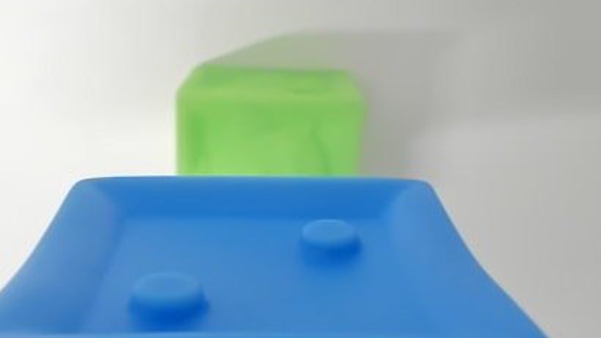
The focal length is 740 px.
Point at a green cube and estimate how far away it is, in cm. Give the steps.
Pixel: (246, 119)
Edges: (178, 119), (362, 119)
Size in the image = 362 - 178 = 184 px
Real size ~ 5.2 cm
Distance = focal length * real size / size in the image = 740 * 5.2 / 184 = 20.9 cm
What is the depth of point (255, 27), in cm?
25.1
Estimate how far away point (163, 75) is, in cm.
25.6
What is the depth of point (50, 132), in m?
0.262
